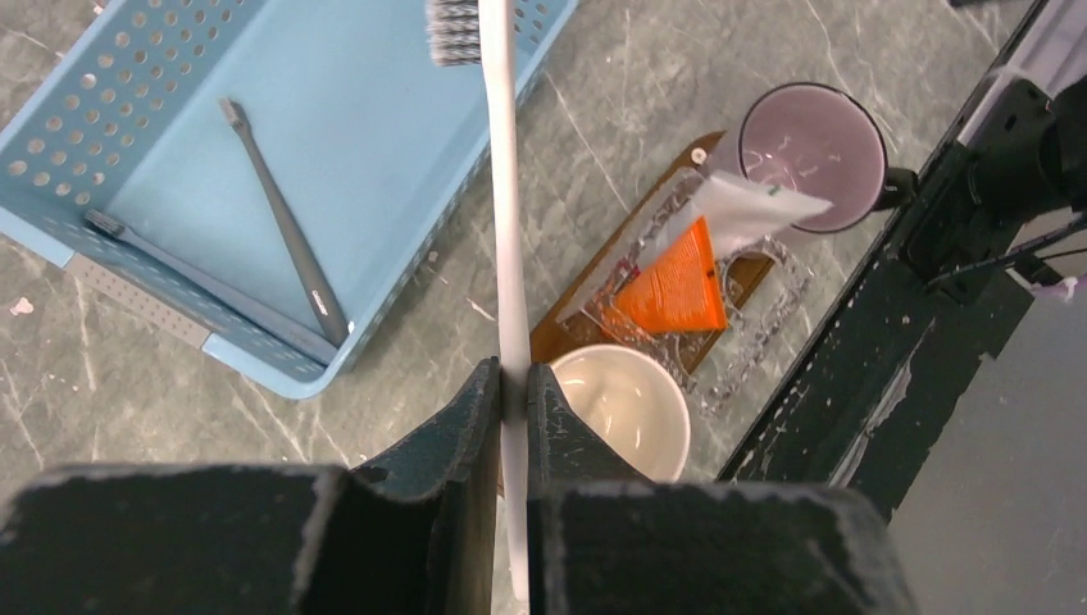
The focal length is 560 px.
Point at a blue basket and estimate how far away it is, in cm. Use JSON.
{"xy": [128, 77], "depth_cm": 32.3}
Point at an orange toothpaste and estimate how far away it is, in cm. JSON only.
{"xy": [673, 288], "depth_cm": 25.1}
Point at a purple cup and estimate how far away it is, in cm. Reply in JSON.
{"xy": [810, 154], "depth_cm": 35.5}
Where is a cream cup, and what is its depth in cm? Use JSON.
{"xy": [628, 404], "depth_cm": 28.1}
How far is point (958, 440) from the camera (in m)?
0.419
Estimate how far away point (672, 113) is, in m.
0.423
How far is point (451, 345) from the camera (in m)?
0.381
